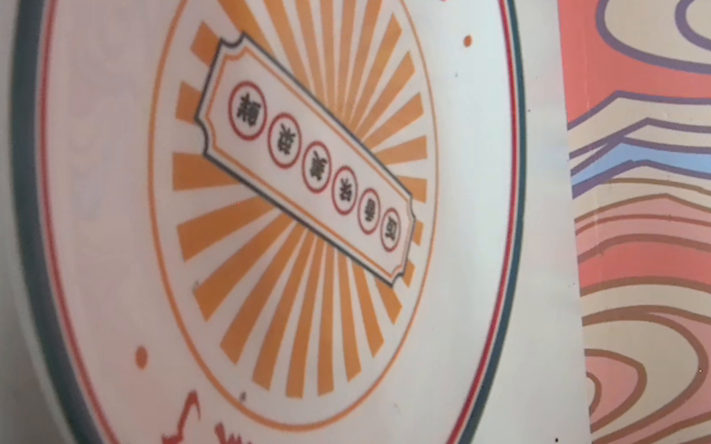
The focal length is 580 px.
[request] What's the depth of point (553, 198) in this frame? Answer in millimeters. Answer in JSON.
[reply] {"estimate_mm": 312}
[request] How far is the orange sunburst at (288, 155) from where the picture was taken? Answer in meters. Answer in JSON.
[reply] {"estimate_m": 0.129}
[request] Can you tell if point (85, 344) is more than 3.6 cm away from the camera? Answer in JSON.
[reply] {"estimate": true}
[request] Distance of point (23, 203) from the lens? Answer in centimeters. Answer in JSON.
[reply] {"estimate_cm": 6.6}
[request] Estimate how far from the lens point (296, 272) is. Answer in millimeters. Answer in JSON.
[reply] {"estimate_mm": 133}
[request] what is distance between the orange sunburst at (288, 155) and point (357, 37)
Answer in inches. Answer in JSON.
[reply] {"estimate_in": 1.6}
